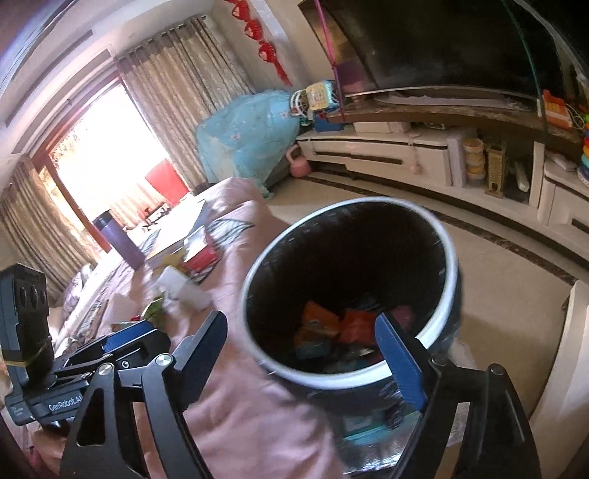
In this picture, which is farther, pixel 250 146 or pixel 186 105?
pixel 186 105

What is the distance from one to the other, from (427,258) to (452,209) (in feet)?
2.832

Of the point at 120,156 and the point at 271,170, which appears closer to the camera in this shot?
the point at 271,170

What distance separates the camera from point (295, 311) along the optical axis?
0.285 metres

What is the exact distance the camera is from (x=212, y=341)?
9.5 cm

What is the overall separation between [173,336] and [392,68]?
4.208ft

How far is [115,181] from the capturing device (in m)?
2.560

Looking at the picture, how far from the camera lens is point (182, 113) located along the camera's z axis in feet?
6.046

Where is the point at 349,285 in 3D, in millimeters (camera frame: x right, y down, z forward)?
(70, 46, 311)

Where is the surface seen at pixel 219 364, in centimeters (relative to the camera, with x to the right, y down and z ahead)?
(-7.9, 11.1, 19.7)

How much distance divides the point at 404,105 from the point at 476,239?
62.7cm

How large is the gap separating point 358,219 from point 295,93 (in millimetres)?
1589

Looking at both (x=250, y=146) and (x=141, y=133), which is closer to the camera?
(x=250, y=146)

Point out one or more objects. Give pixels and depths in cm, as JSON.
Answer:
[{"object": "bin", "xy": [447, 295], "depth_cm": 12.6}]

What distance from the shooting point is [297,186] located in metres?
1.640

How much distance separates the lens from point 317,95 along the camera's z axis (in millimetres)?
1195

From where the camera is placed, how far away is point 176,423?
4.3cm

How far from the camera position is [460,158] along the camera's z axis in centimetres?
65.7
